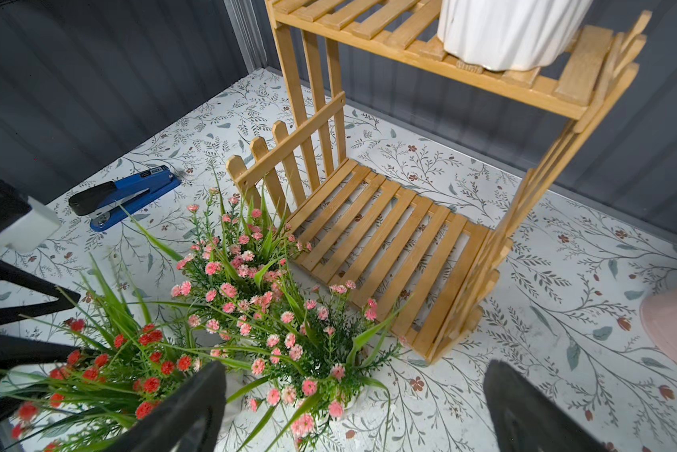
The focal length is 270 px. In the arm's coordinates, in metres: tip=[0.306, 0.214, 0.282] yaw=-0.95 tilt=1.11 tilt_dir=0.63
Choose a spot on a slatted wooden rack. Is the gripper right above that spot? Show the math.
Slatted wooden rack: at (599, 73)
Spot straight below the gripper: (367, 423)
Offset right in the picture ≈ 0.157 m
Offset up in the picture ≈ 0.168 m
Picture right, in the arm's axes = (cos(yaw), sin(yaw)) = (cos(-0.95), sin(-0.95)) = (0.582, -0.813)
Picture up, in the arm's axes = (-sin(yaw), cos(yaw)) = (0.813, 0.582)
Move = offset right · picture right + offset up · picture up = 0.157 · (0.582, -0.813) + 0.168 · (0.813, 0.582) = (0.228, -0.030) m
New position = tip + move = (0.306, 0.214) + (0.228, -0.030) = (0.534, 0.184) m
Distance to move = √(0.228² + (-0.030)²) = 0.230 m
Lined up (within 0.02 m)? 0.230 ≥ 0.02, so no
